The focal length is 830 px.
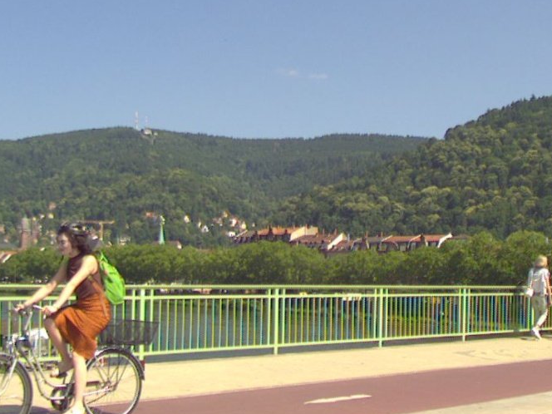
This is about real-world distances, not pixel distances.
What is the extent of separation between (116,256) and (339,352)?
664cm

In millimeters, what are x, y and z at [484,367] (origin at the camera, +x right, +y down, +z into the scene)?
(2954, 2205, 11658)

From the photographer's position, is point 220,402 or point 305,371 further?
point 305,371

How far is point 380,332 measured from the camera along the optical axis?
14276 mm

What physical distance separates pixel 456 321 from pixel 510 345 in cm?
116

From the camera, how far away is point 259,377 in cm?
1011

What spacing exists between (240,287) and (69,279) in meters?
5.40

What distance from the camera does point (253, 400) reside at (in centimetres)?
831

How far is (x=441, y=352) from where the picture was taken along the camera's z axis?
1364cm

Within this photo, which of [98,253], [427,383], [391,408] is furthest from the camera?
[427,383]

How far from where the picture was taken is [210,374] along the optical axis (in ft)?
33.4

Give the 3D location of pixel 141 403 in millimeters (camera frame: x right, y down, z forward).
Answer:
(-1201, 1687, 7247)

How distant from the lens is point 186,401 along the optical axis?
8.15 meters

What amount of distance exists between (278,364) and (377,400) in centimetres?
294

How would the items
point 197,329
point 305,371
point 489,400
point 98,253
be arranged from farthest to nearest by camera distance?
point 197,329
point 305,371
point 489,400
point 98,253

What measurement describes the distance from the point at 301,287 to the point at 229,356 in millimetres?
1659

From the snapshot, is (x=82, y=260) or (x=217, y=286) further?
(x=217, y=286)

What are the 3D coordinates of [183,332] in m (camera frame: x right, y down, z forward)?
(-1.31, 1.70, 11.50)

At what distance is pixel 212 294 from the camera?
38.9 feet

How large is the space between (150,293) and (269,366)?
1.89 metres

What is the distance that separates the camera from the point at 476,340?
15.8 m

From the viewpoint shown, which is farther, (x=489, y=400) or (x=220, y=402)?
(x=489, y=400)

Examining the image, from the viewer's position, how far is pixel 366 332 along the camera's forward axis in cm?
1409
